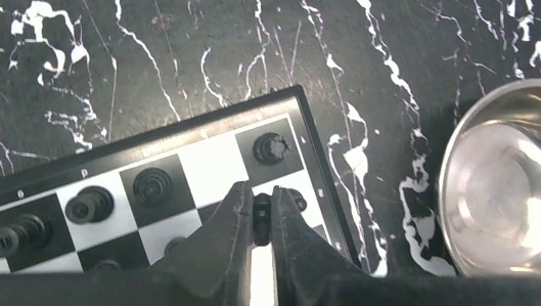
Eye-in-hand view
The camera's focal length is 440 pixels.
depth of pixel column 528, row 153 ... 300mm
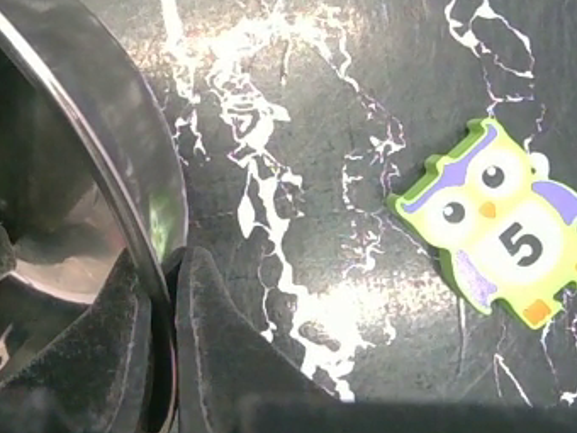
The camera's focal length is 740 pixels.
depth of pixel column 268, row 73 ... 286mm
